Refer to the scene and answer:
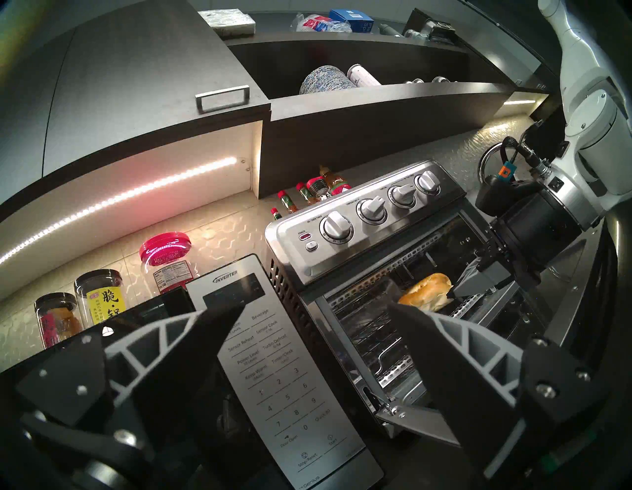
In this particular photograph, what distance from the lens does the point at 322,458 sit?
209mm

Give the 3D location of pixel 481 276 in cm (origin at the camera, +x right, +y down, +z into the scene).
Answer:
(19.5, 3.9, 26.2)

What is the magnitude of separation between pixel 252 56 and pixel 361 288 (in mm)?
829

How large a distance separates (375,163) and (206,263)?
2.472 feet

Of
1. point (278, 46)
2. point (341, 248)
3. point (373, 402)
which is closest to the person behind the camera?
point (373, 402)

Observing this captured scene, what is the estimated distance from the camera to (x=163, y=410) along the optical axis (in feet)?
0.196

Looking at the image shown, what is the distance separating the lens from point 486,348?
0.216 feet

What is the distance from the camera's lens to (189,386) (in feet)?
0.237

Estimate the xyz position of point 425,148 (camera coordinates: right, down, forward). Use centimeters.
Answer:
(54.3, -46.1, 111.7)

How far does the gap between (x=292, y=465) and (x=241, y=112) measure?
0.560 meters

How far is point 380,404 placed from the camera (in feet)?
0.840

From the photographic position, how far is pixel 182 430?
19.3 cm

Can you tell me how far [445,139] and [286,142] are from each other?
101.8cm

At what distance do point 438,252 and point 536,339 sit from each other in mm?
398

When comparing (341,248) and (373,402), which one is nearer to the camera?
(373,402)

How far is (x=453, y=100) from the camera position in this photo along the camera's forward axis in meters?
0.879

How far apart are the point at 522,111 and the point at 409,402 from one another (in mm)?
2558

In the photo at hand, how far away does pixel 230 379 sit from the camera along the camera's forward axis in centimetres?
22.5

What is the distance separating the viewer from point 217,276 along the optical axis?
0.869ft

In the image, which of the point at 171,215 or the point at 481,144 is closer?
the point at 171,215

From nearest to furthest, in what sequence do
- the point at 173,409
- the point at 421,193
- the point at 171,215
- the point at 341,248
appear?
1. the point at 173,409
2. the point at 341,248
3. the point at 421,193
4. the point at 171,215

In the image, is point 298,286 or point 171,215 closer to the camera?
point 298,286

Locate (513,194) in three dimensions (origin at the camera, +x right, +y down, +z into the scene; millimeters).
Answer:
(209, -51, 225)
